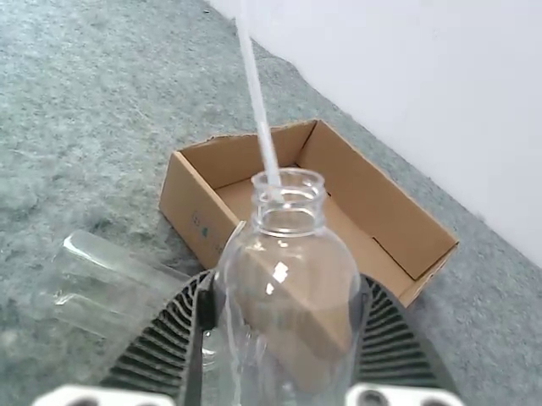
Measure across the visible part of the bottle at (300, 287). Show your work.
Physical span: about 4.6 cm
Edge pixels: (214, 287), (360, 287)
Span in the image = 360 - 214 = 146 px
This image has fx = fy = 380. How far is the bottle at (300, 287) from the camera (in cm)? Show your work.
Depth = focal length * physical span / span in the image = 380 * 4.6 / 146 = 12.0 cm
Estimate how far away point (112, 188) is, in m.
0.258
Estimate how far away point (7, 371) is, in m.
0.166
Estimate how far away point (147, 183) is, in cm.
27.4
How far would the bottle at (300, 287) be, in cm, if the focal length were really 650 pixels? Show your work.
Depth = focal length * physical span / span in the image = 650 * 4.6 / 146 = 20.5 cm
